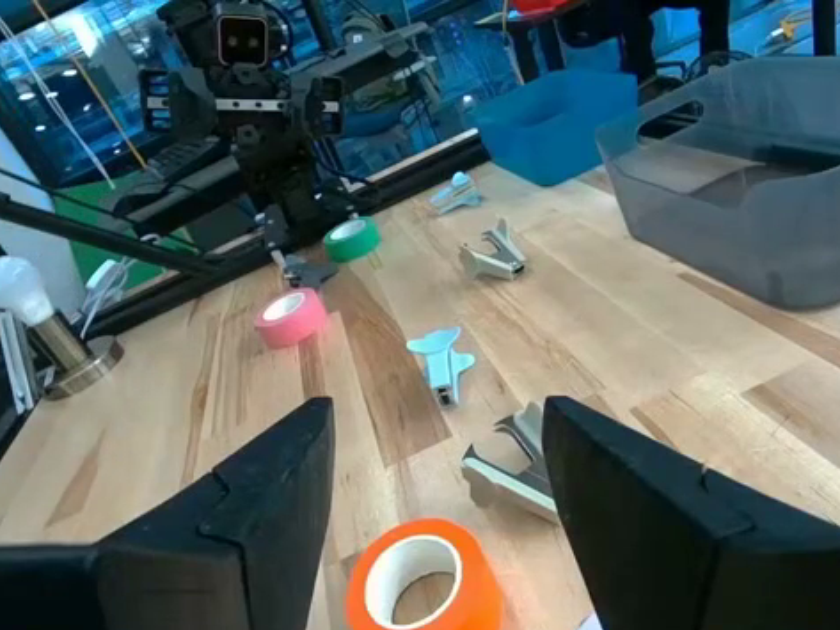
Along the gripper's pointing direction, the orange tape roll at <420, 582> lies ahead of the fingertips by 108 mm.
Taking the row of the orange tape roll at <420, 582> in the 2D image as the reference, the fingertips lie above it.
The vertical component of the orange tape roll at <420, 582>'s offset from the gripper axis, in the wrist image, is 147 mm down.
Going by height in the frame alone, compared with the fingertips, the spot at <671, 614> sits lower.
